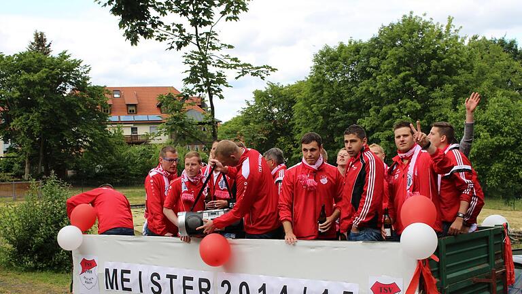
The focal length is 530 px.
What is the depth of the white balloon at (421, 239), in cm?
410.2
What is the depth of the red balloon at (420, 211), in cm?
435.2
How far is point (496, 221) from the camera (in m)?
6.158
